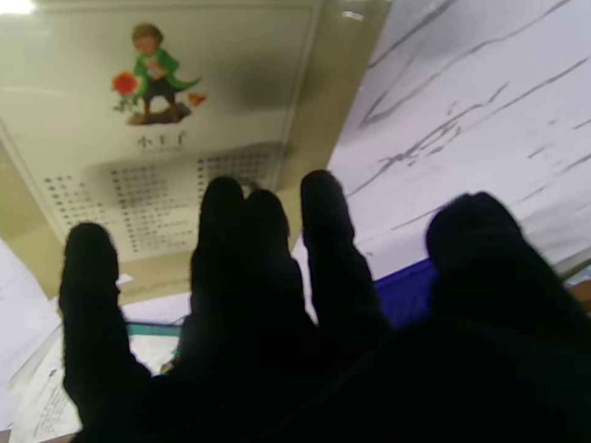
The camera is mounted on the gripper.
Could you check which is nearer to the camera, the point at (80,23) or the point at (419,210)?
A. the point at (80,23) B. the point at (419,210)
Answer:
A
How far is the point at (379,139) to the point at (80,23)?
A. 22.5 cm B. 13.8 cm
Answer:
B
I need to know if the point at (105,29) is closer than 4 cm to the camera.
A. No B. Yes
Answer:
A
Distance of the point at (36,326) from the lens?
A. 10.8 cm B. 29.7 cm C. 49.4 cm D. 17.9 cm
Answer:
D
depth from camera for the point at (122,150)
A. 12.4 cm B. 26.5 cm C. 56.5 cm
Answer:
A
